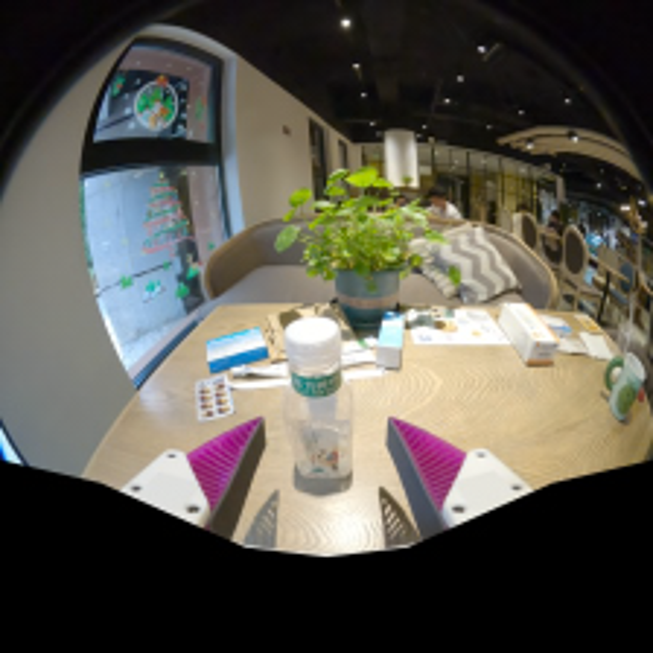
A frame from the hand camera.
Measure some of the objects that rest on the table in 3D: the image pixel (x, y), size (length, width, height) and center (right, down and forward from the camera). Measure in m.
clear plastic bottle: [319, 400], [0.052, 0.042, 0.163], [-0.006, 0.079, 0.204] m

